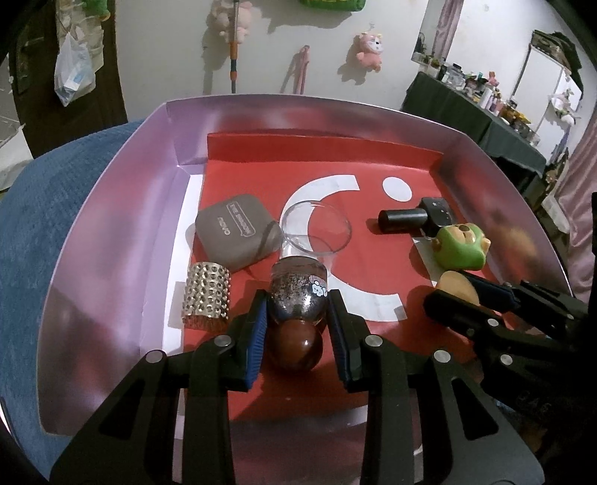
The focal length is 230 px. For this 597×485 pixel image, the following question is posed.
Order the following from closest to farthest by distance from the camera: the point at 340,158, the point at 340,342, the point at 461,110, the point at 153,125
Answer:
the point at 340,342 → the point at 153,125 → the point at 340,158 → the point at 461,110

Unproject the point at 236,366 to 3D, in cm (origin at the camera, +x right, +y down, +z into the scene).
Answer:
(-2.1, 4.4, 6.9)

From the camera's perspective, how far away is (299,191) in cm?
18.8

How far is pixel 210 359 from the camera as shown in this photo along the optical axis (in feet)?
0.219

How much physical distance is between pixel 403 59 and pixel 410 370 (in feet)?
5.384

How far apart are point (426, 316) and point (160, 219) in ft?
0.674

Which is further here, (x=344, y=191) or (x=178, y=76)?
(x=178, y=76)

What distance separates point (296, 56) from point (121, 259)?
4.365 feet

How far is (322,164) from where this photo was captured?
210 millimetres

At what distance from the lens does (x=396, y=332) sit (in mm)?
126

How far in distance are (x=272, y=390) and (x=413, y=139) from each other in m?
0.249

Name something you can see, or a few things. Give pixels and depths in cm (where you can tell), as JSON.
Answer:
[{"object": "clear glass cup", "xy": [315, 233]}, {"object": "studded metal cylinder", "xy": [207, 297], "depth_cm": 10.3}, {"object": "small glittery bottle", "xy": [299, 295], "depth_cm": 10.4}, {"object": "brown ball cap", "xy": [295, 347], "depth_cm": 9.3}, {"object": "pink-walled tray", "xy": [112, 209], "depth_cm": 9.5}, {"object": "grey case", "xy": [239, 231], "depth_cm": 13.6}]

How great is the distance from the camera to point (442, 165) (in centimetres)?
22.7

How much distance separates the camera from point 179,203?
0.548ft

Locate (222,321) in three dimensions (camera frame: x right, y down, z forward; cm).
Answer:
(-3.7, 4.1, 10.6)

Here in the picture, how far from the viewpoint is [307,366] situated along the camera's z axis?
9.3cm

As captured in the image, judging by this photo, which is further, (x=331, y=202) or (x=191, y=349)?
(x=331, y=202)

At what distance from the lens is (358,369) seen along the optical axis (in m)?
0.067
